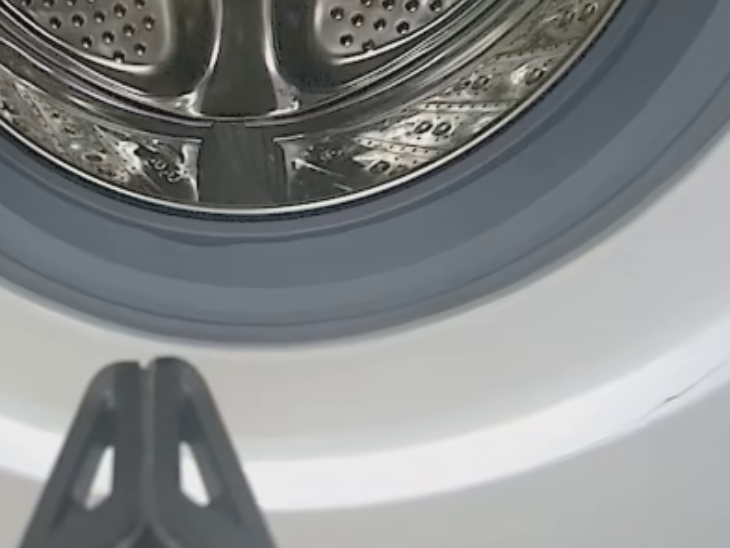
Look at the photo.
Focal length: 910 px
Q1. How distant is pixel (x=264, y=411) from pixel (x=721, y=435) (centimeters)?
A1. 18.7 cm

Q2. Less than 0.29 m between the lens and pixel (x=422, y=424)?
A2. No.

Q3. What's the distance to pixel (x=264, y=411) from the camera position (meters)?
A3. I'd estimate 0.402 m.

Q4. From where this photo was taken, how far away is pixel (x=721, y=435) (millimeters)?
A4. 406 mm, roughly.

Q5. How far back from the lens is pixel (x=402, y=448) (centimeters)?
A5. About 41.9 cm from the camera.

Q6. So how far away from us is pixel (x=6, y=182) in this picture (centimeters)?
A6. 35.9 cm or so.

